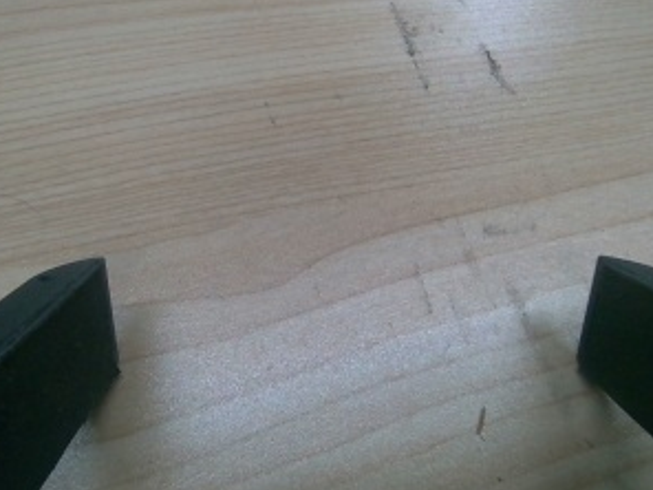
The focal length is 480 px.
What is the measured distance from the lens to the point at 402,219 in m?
0.11

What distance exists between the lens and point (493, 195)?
0.12 metres

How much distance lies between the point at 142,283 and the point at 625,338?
0.302 feet

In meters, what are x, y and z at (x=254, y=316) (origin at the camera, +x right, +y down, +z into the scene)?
(-0.015, 0.015, 0.102)

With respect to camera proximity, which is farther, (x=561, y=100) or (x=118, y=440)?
(x=561, y=100)

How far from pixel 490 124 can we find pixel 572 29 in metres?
0.05

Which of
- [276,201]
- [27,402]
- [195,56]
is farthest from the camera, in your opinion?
[195,56]

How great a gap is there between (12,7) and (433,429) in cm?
16.6

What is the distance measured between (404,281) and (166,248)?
5.4 centimetres

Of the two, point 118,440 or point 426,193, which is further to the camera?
point 426,193

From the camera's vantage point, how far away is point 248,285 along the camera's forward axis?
0.10m

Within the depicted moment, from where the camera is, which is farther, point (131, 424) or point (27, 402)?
point (131, 424)

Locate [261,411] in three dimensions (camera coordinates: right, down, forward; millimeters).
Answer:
(-13, 33, 93)

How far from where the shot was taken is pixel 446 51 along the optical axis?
0.14 m

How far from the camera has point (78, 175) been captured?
0.377ft

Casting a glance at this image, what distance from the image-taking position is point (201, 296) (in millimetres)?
103

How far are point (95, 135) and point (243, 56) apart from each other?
0.152 ft

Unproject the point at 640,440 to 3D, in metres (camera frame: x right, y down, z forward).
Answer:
(0.060, 0.037, 0.094)

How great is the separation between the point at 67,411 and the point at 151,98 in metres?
0.09

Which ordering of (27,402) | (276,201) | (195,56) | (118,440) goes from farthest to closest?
(195,56) > (276,201) > (118,440) > (27,402)

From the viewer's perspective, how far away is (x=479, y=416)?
95 millimetres

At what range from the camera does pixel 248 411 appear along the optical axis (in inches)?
3.65

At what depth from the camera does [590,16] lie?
148 millimetres
